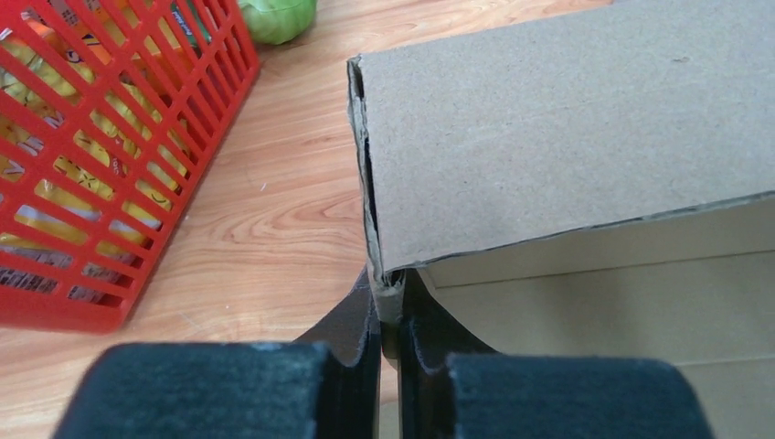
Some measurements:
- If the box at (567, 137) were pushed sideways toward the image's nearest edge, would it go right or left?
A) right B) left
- A)
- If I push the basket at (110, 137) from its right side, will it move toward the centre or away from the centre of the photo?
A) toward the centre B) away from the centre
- B)
